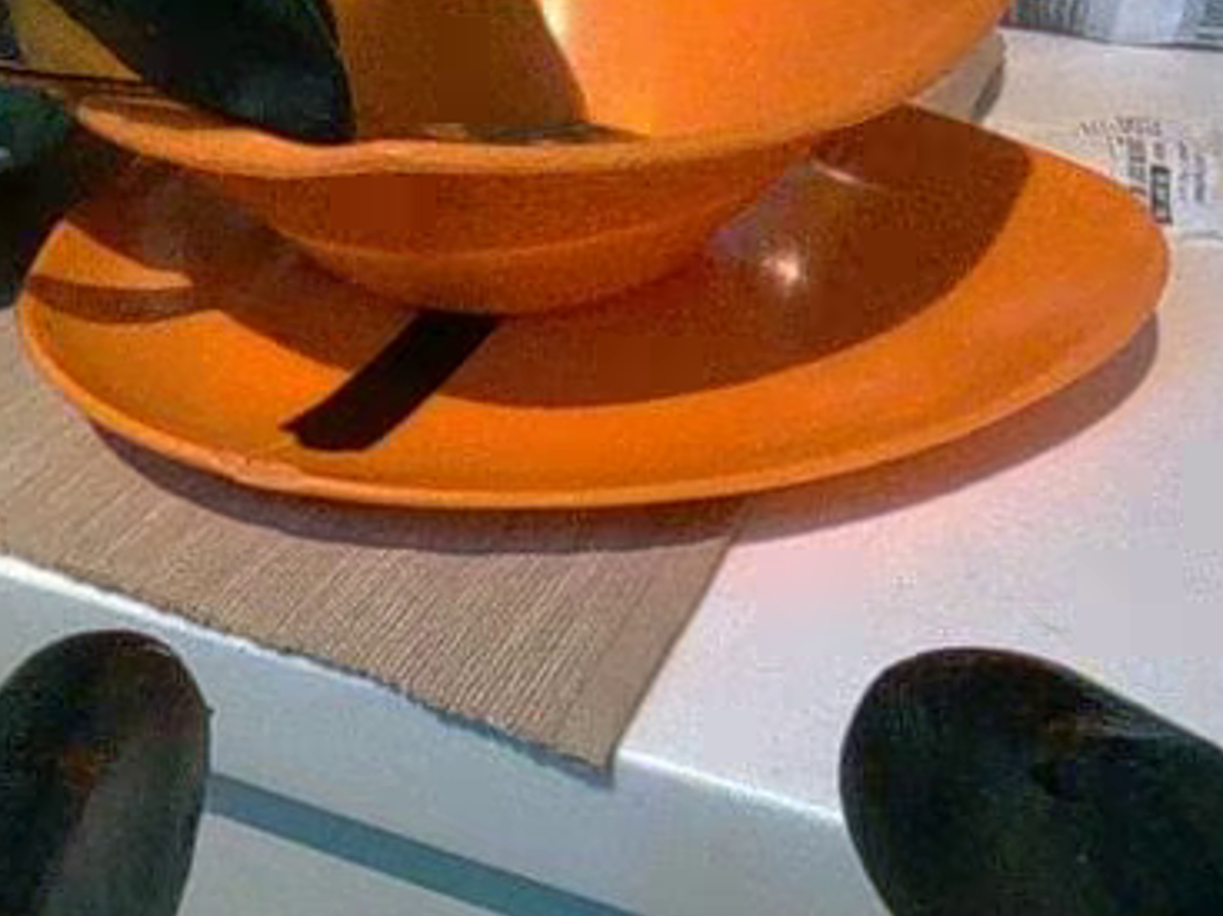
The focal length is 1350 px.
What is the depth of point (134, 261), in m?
0.29
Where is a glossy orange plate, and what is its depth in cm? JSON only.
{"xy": [938, 271], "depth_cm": 26.3}
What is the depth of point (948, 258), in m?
0.27
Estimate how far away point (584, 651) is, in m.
0.20
